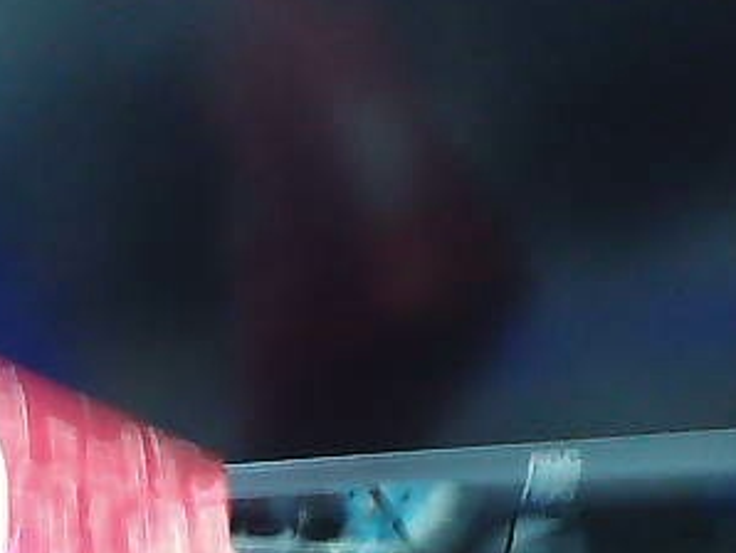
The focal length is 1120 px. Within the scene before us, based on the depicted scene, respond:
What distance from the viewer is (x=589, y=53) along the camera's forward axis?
0.413 metres

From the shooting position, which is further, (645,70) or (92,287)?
(92,287)

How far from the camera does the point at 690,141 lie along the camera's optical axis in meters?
0.413

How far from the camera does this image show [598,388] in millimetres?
467

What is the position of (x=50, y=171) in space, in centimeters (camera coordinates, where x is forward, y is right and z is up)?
(53.1, -15.1, 5.1)

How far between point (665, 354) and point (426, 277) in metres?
0.098

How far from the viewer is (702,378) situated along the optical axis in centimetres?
44.9

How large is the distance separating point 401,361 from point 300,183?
0.295 ft

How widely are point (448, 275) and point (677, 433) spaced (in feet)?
0.362

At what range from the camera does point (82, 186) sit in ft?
1.729

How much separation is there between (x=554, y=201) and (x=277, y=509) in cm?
38.3

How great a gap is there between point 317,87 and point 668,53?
0.430 feet

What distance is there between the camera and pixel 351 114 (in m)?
0.456

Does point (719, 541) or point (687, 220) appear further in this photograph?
point (719, 541)

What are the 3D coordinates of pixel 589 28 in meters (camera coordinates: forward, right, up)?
(0.409, 0.074, 0.084)

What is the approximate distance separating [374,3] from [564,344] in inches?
6.00

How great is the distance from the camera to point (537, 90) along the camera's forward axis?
425 millimetres

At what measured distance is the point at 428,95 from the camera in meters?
0.441

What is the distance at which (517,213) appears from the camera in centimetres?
44.8

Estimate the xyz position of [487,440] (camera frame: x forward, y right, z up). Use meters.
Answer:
(0.499, 0.053, -0.072)
